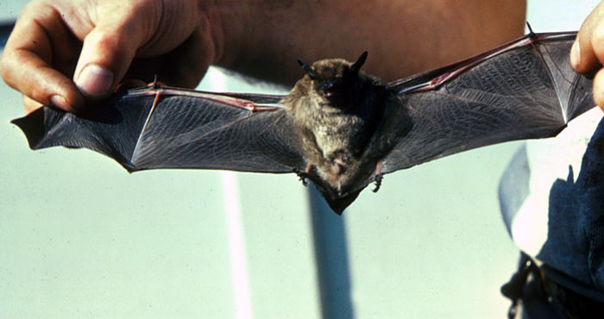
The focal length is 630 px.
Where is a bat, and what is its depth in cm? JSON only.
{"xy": [336, 117], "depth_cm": 24.0}
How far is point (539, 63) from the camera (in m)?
0.251
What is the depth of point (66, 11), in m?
0.274
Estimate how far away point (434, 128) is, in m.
0.251
